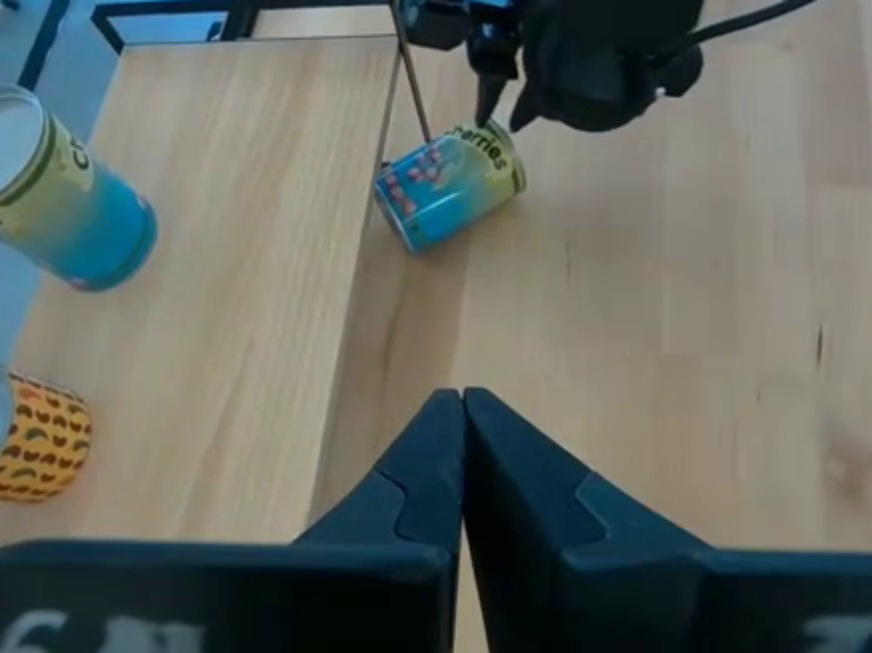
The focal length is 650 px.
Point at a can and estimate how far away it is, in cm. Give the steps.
Location: (6, 170)
Edge pixels: (7, 244), (69, 135)
Size in pixels = sqrt((69 - 7)^2 + (244 - 135)^2) = 125 px
True size: about 6.1 cm
Depth = focal length * true size / size in pixels = 650 * 6.1 / 125 = 31.7 cm
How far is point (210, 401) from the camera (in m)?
0.333
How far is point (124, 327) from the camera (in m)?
0.360
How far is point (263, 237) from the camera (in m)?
0.364
